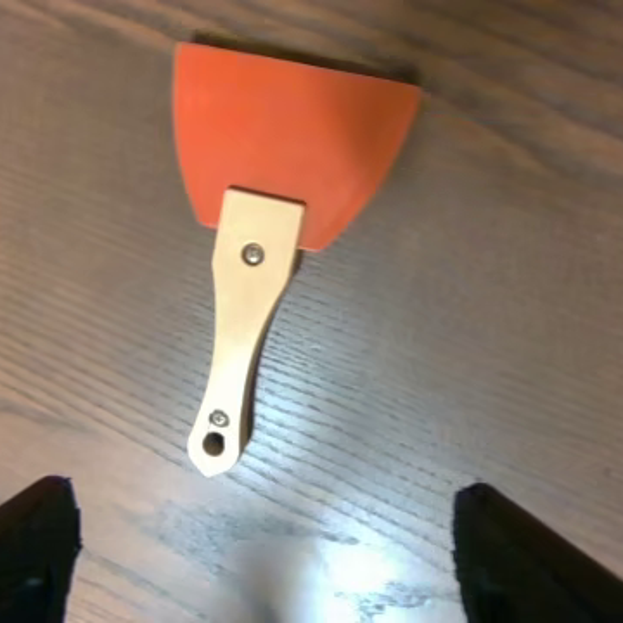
Question: How far is the orange-bladed scraper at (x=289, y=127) from where the fingertips are, in m? Digits only.
Answer: 0.169

